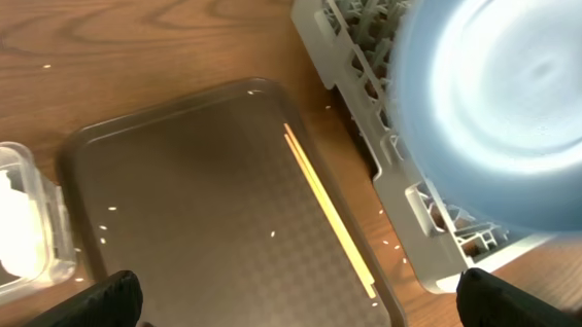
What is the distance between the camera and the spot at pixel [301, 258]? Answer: 408 mm
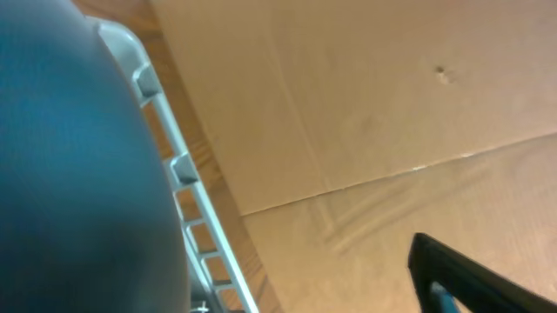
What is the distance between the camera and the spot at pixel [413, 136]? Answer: 380 mm
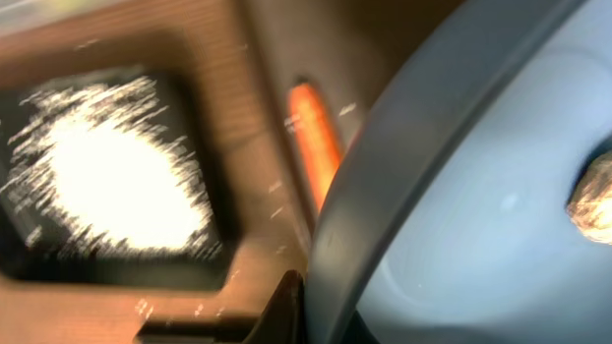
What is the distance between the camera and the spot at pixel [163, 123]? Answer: 251 mm
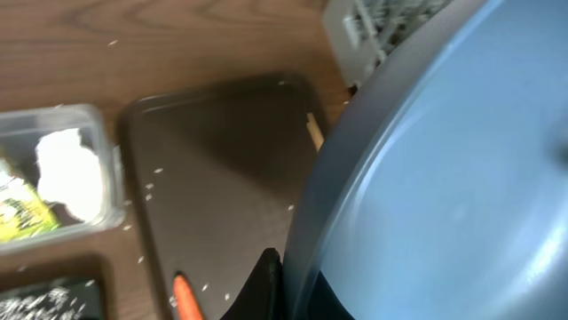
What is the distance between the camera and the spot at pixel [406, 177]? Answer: 114 mm
